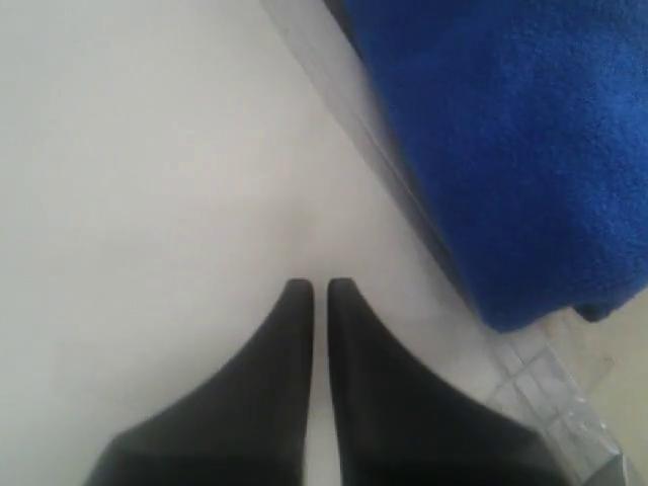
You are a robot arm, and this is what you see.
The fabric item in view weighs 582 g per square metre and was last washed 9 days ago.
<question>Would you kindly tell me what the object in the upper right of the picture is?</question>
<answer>It is a blue cloth that looks like a towel.</answer>
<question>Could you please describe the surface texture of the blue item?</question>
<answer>It has a soft, fuzzy texture, much like terry towelling.</answer>
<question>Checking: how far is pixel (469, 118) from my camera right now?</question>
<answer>12.7 centimeters.</answer>
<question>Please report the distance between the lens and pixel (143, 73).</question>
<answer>13.8 centimeters.</answer>
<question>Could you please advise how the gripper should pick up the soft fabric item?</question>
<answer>Please pinch a loose fold or edge of the fabric and lift it slowly so that it doesn't snag.</answer>
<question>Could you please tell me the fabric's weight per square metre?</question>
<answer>The fabric weighs 582 g per square metre.</answer>
